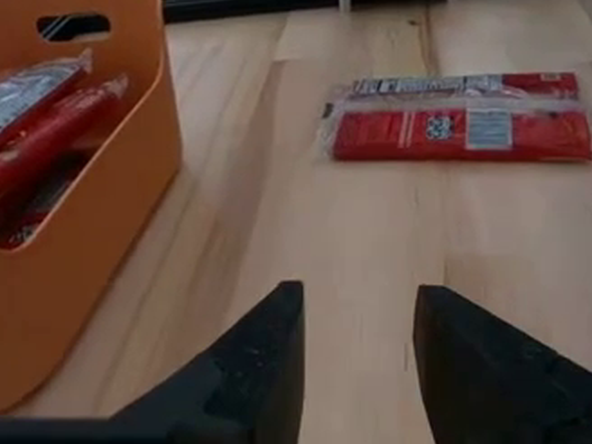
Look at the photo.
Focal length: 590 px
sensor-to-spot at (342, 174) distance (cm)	37.7
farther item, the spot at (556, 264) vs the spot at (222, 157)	spot at (222, 157)
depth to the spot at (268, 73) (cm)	50.5
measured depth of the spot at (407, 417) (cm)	24.1
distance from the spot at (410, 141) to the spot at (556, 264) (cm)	12.5
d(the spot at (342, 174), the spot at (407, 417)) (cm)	17.6
